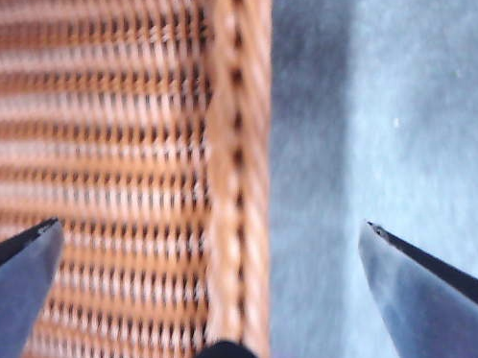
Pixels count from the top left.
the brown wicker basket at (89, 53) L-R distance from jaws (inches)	left by 2
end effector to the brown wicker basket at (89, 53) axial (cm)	7
